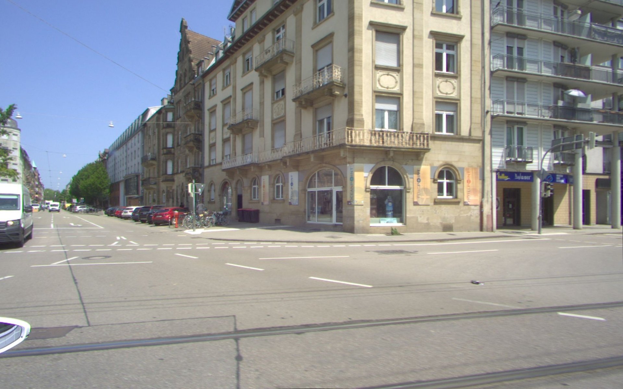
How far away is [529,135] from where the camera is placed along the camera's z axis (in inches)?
830

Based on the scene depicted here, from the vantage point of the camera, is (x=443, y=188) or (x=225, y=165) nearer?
(x=443, y=188)

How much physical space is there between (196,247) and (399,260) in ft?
25.2

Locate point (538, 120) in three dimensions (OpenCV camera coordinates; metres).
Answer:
(14.61, -4.99, 20.57)

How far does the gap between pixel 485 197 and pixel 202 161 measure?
28.3 meters

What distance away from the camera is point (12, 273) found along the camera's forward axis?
716 centimetres

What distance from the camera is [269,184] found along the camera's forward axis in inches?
973

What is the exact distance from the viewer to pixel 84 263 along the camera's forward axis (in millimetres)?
8497

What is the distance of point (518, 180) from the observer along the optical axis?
69.3 ft

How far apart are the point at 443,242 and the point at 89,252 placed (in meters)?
14.9

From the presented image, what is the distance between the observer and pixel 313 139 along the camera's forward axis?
19.2 meters

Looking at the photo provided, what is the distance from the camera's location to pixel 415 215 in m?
18.6

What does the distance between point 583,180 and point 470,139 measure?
15719 mm

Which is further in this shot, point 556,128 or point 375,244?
point 556,128

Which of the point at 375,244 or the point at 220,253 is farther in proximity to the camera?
the point at 375,244

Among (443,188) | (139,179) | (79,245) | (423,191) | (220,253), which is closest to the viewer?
(220,253)

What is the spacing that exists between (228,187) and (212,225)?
974cm

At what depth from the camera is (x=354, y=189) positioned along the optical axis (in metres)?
17.7

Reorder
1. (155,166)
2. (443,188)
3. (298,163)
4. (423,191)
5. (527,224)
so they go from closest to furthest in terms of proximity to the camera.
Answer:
(423,191)
(298,163)
(443,188)
(527,224)
(155,166)

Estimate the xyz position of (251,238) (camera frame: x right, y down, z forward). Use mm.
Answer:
(-2942, 1792, 15565)

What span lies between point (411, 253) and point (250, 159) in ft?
55.9

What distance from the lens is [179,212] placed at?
1012 inches

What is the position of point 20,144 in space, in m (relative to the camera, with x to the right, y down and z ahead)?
(-68.89, -12.68, 75.38)
